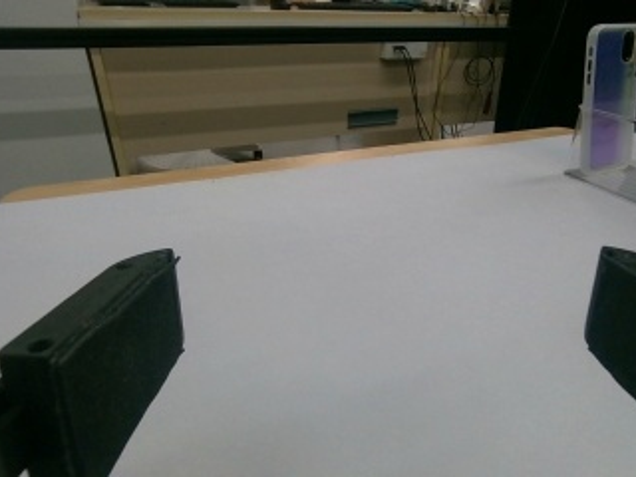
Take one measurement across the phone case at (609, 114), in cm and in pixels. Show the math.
Real size ≈ 13.9 cm
Opposite edges: (605, 167), (617, 25)
Size in pixels = √((617 - 605)² + (167 - 25)²) = 143 px
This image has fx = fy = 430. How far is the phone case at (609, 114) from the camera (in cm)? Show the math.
Distance from the camera = focal length × real size / size in pixels = 430 × 13.9 / 143 = 41.8 cm
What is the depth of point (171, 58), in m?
1.29
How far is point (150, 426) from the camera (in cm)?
18.5
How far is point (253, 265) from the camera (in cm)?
29.9
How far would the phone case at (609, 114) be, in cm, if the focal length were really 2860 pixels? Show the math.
Distance from the camera = focal length × real size / size in pixels = 2860 × 13.9 / 143 = 278.0 cm
